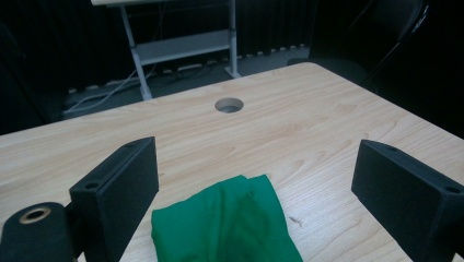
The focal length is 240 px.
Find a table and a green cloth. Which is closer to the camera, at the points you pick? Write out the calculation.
Table: pixel (229, 104), depth ≈ 41.6 cm
Green cloth: pixel (230, 224), depth ≈ 20.2 cm
Compare the depths: 20.2 < 41.6
Closer: green cloth
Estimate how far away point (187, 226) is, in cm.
20.3
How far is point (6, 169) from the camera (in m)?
0.306
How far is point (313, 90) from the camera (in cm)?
44.6
